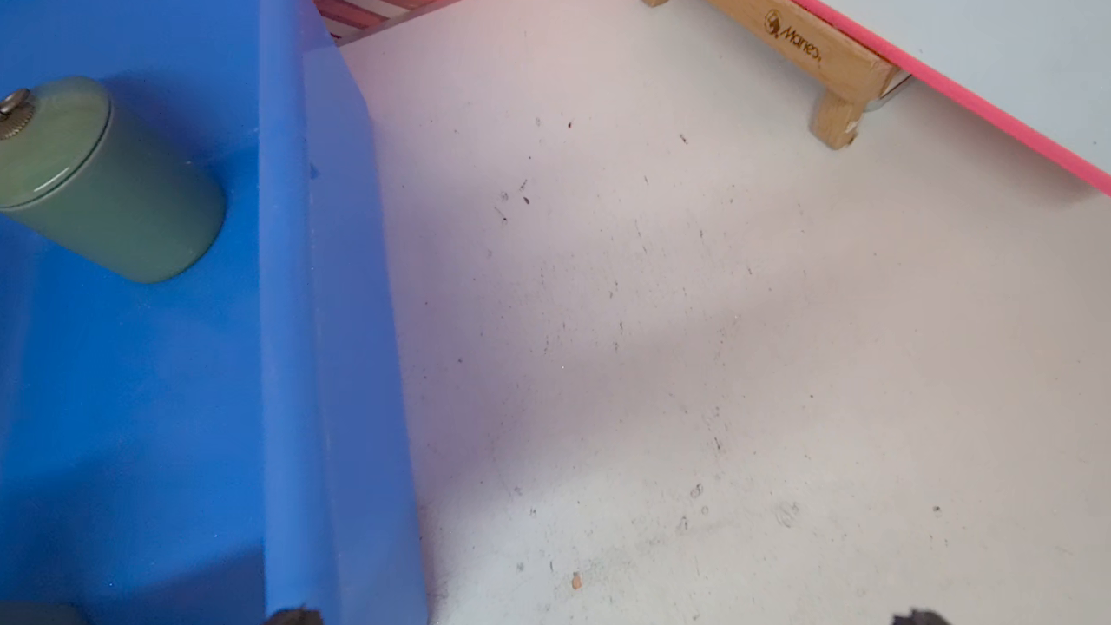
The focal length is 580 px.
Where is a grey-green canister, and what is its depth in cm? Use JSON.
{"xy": [74, 168], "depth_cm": 30.1}
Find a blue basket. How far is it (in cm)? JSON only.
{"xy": [80, 436], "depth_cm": 33.4}
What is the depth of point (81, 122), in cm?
30.7
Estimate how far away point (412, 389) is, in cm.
30.6
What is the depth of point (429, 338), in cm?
31.8
